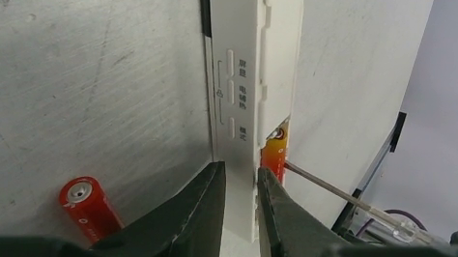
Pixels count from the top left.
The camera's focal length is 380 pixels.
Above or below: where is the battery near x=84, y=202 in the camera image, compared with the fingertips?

below

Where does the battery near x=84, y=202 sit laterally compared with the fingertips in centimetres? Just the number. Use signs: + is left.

3.8

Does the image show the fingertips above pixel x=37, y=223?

yes

